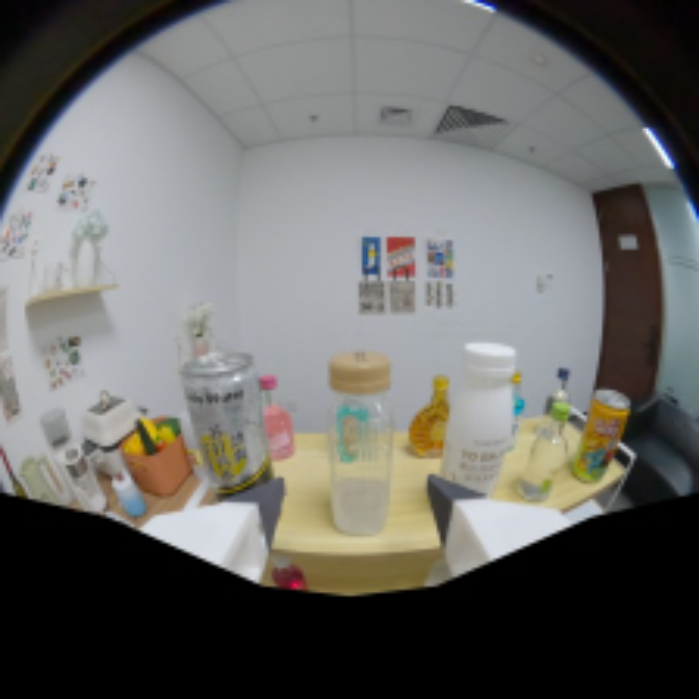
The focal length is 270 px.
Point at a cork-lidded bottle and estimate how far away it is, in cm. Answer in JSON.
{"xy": [360, 441], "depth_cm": 16.3}
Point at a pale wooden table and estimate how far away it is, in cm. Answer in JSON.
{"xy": [313, 469], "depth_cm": 27.8}
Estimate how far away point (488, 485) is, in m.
0.172
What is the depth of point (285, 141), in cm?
168.9
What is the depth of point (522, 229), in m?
1.785
